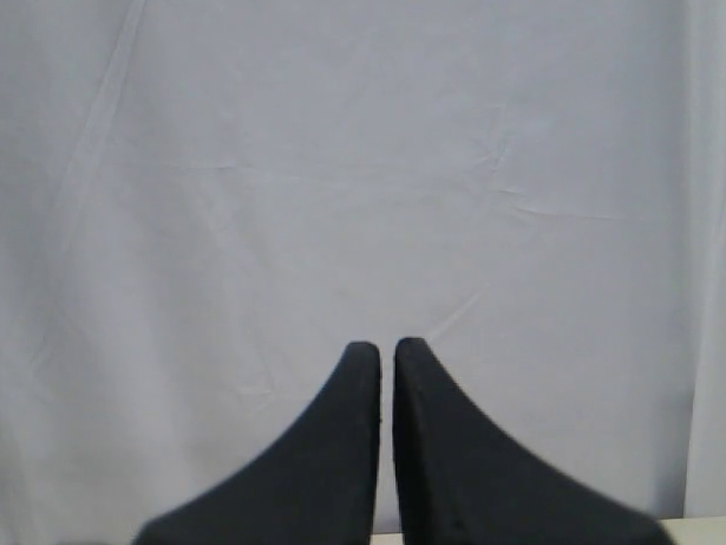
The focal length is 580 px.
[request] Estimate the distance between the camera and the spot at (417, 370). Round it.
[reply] Looks like 4 inches.
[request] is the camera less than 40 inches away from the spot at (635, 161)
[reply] Yes.
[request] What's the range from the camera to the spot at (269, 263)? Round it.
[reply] 24 inches from the camera.
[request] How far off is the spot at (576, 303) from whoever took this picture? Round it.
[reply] It's about 24 inches away.
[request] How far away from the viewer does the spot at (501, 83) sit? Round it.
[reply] Roughly 21 inches.
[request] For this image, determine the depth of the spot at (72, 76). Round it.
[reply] Its depth is about 22 inches.
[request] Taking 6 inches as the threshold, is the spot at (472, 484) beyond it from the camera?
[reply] No.
